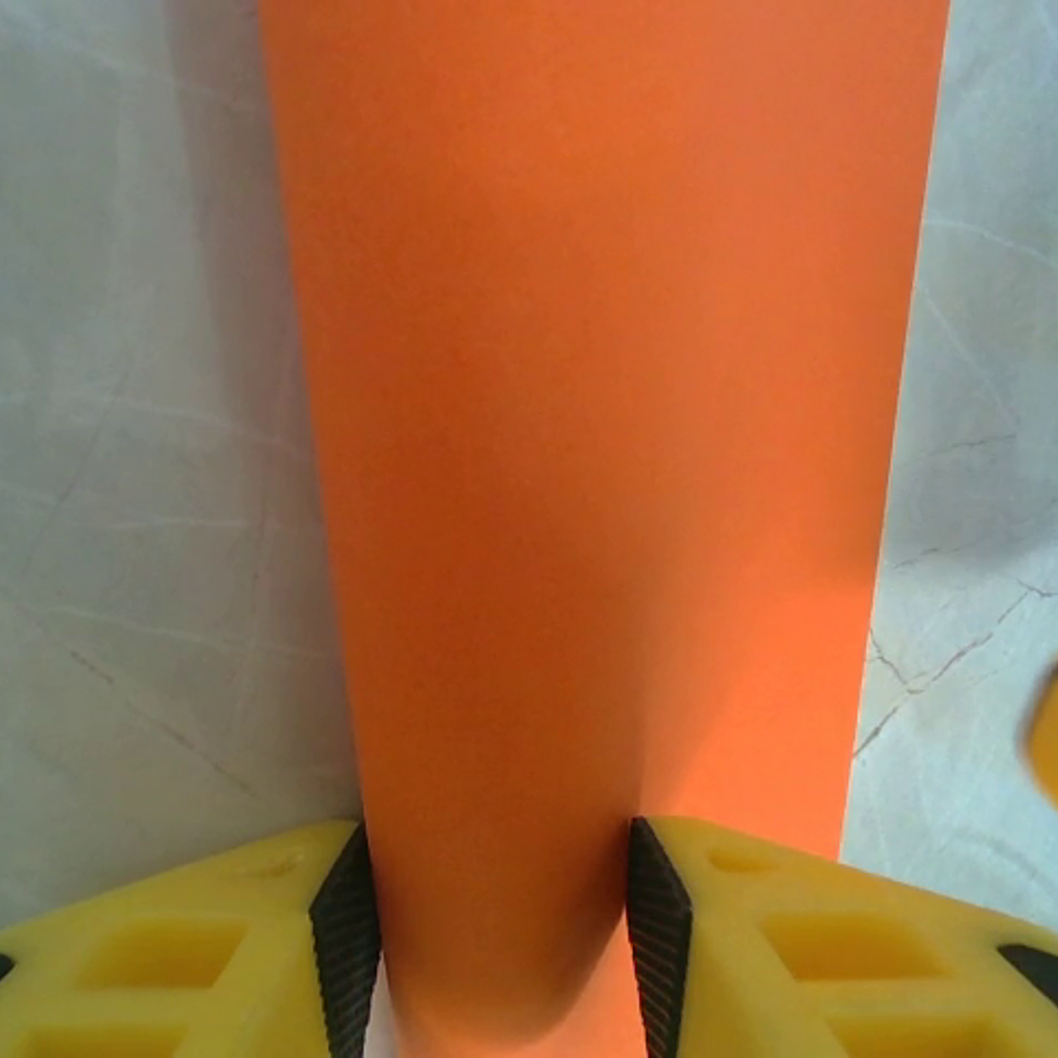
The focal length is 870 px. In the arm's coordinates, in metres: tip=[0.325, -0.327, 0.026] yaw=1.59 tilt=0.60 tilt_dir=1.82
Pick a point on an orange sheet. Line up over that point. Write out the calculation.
Orange sheet: pixel (605, 236)
Spot straight below the gripper: (499, 859)
Error right in the picture ≈ 0.007 m
Error up in the picture ≈ 0.064 m
Picture right, in the arm's axes = (cos(yaw), sin(yaw)) = (cos(1.59), sin(1.59)) = (-0.019, 1.000)
Picture up, in the arm's axes = (-sin(yaw), cos(yaw)) = (-1.000, -0.019)
Move = error right × picture right + error up × picture up = 0.007 × (-0.019, 1.000) + 0.064 × (-1.000, -0.019) = (-0.064, 0.006) m
Target = tip + move = (0.325, -0.327) + (-0.064, 0.006) = (0.261, -0.321) m
Distance to move = √((-0.064)² + 0.006²) = 0.064 m
Lined up before moving (within 0.02 m)? 0.064 ≥ 0.02, so no
